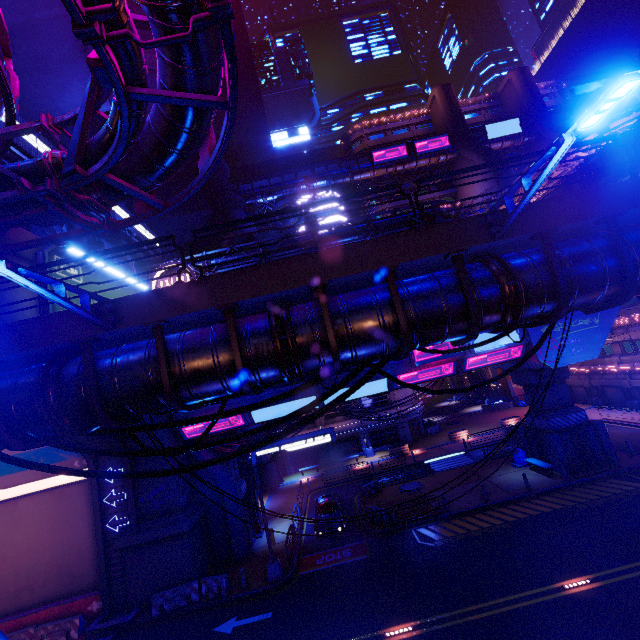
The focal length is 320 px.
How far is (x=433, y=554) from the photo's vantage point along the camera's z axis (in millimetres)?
17281

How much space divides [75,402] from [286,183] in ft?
185

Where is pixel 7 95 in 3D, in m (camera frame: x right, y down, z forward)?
(-8.06, -5.79, 8.25)

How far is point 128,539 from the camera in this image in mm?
18953

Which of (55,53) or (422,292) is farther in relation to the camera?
(55,53)

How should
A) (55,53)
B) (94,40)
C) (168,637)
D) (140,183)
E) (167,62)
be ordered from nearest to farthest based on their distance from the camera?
(94,40)
(167,62)
(140,183)
(168,637)
(55,53)

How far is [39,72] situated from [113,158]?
26.6 m

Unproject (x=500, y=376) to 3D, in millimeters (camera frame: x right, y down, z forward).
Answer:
(4750, 1487, 8422)

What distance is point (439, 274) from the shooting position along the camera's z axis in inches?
284

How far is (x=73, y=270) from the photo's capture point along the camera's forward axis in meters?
14.6

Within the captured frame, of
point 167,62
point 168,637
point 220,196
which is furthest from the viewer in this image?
point 220,196

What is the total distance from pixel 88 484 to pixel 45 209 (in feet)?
63.6

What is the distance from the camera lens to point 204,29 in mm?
6074

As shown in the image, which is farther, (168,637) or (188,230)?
(188,230)

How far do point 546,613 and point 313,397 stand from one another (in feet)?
47.5

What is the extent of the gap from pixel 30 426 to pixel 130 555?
703 inches

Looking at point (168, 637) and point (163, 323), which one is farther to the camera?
point (168, 637)

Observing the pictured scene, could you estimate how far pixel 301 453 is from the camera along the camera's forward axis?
19594 millimetres

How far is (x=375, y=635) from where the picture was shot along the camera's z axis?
1295 centimetres

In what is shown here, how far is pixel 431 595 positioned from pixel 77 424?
53.2ft

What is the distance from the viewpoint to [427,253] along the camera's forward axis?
22.0ft

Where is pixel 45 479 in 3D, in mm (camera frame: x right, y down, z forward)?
(-17853, 10374, 20812)

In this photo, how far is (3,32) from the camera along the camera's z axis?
8555mm
